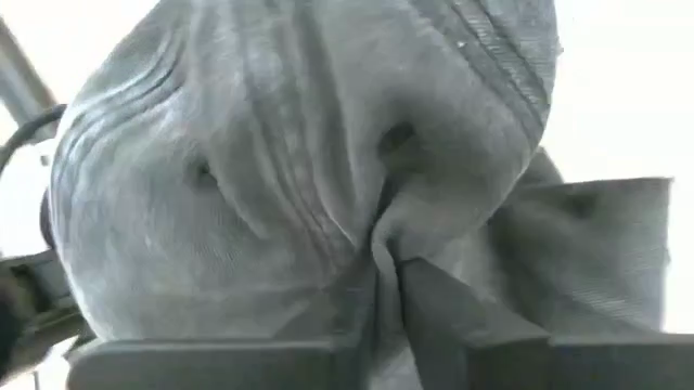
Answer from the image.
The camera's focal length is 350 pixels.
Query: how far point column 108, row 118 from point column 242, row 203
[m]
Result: 0.045 m
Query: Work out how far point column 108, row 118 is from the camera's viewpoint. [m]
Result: 0.099 m
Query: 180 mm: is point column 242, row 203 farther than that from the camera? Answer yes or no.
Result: No
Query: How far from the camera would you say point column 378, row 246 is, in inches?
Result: 3.6 in
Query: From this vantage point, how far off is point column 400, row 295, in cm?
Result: 9.0 cm
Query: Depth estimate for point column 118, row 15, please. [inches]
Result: 8.2 in
